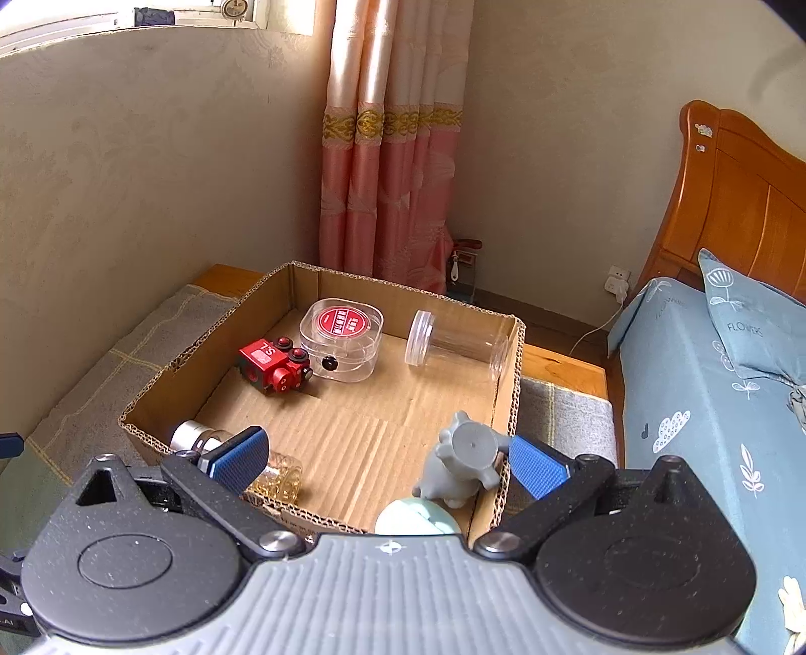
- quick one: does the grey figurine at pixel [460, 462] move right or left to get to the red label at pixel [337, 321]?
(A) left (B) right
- (A)
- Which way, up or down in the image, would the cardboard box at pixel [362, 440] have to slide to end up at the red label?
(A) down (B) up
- (B)
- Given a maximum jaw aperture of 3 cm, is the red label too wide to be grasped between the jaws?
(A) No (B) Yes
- (B)
